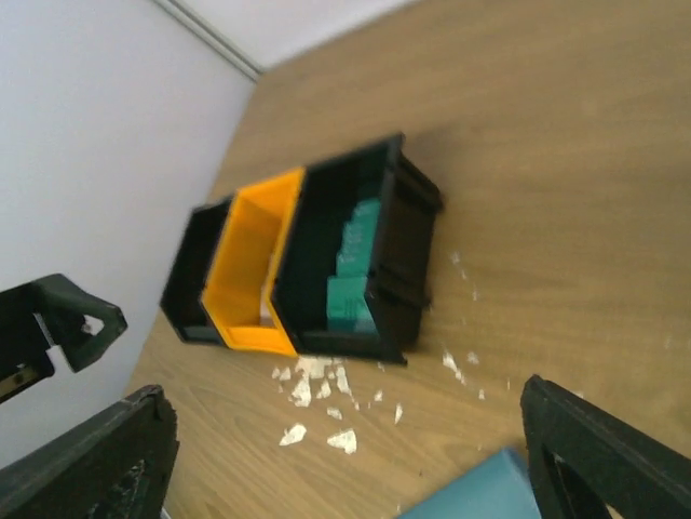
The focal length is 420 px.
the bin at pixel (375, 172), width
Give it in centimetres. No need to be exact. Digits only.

13

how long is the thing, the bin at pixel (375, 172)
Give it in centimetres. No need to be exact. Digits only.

18

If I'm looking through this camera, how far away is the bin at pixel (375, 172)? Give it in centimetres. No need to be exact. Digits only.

39

